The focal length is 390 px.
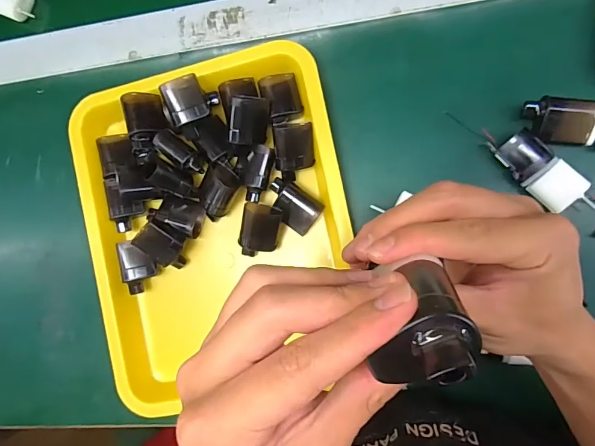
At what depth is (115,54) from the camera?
0.44 m

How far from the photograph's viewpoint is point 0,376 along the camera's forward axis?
471 millimetres

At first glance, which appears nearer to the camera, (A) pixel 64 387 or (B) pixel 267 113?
(B) pixel 267 113

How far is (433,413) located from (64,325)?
398 millimetres

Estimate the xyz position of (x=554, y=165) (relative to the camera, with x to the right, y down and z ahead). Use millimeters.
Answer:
(223, -50, 342)

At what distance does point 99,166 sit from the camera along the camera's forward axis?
1.350ft

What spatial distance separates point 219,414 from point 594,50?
43.1cm

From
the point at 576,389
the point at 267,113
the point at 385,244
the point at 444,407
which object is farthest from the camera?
the point at 267,113

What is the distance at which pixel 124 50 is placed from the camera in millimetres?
435

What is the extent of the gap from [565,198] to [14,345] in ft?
1.97

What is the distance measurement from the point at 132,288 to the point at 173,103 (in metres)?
0.19

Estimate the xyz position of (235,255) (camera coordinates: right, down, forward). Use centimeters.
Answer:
(-6.4, 3.3, 40.2)

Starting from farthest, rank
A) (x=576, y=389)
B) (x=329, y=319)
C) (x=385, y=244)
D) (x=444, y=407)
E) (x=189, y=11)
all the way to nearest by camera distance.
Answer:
(x=189, y=11)
(x=444, y=407)
(x=576, y=389)
(x=385, y=244)
(x=329, y=319)

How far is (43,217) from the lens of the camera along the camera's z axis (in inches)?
18.15

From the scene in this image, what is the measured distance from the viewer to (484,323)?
0.607 ft

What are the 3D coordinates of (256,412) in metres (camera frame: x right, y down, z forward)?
(-0.013, 0.062, 0.130)

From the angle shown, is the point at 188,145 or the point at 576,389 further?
the point at 188,145

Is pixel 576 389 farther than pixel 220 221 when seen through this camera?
No

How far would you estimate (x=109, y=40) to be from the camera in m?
0.44

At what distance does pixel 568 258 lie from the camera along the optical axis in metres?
0.17

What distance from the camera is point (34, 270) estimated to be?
0.45 m

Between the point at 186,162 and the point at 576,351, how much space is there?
32.9 cm

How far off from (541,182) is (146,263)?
38.5 cm
